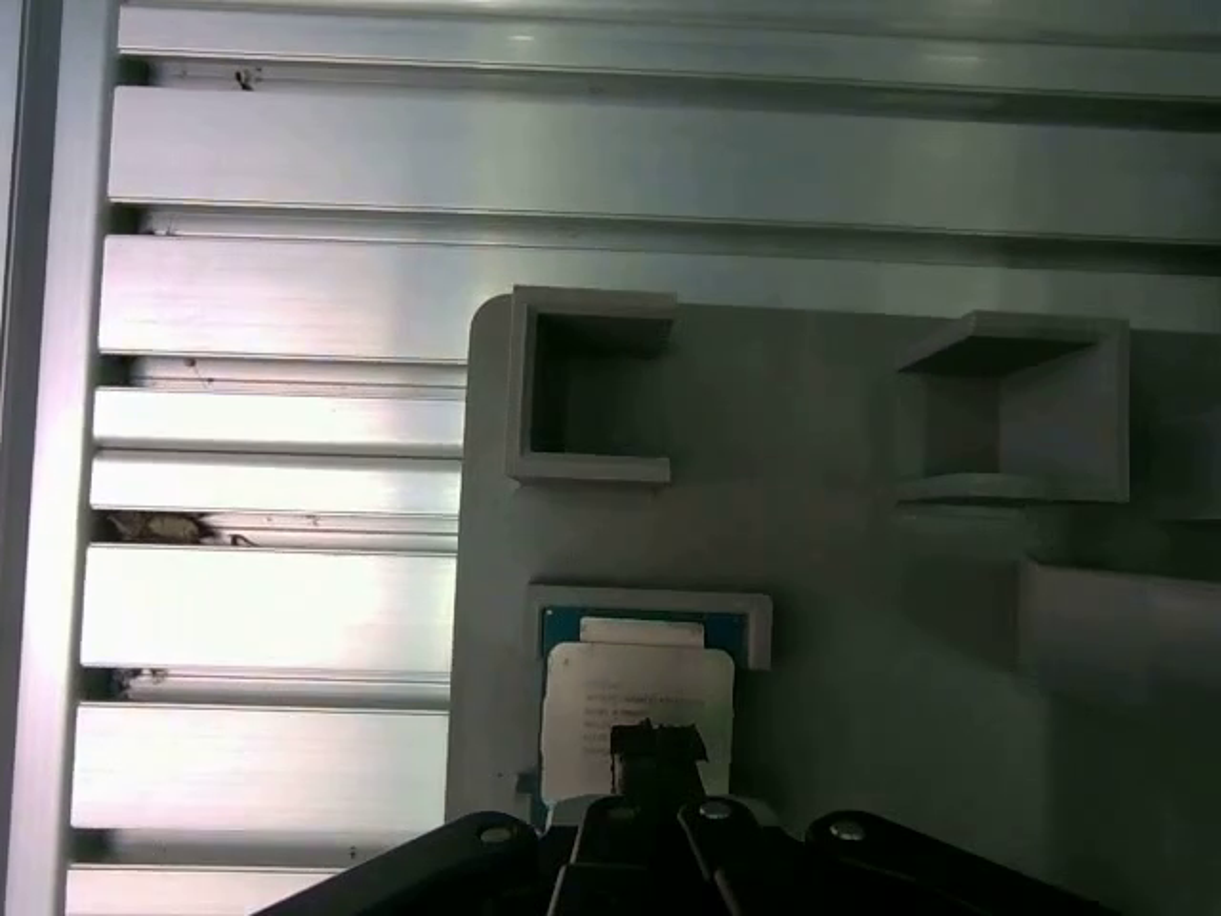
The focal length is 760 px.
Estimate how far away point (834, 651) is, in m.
0.187
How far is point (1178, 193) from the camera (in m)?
0.201
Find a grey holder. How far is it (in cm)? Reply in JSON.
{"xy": [1012, 399], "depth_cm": 18.5}
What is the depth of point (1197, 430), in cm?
18.1
